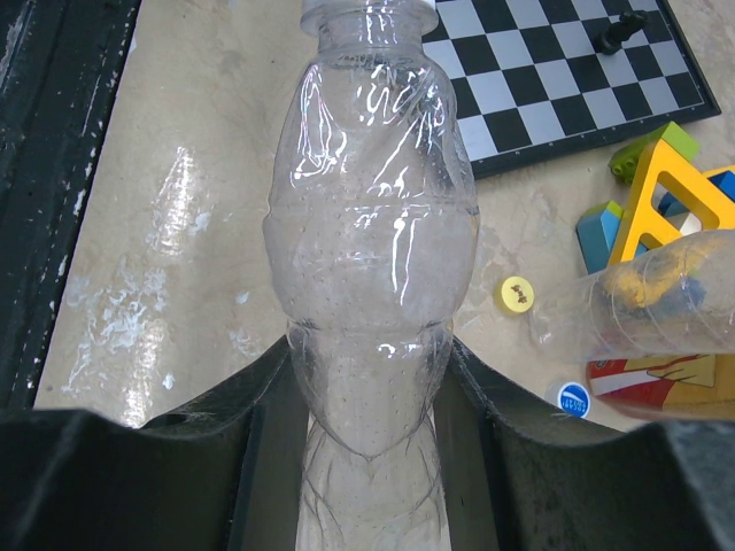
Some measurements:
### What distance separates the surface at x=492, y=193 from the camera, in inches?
14.8in.

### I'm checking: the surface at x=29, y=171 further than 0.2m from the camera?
Yep.

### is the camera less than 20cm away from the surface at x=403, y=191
Yep.

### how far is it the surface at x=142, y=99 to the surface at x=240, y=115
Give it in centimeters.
6.7cm.

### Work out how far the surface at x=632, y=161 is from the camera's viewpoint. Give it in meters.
0.390m.

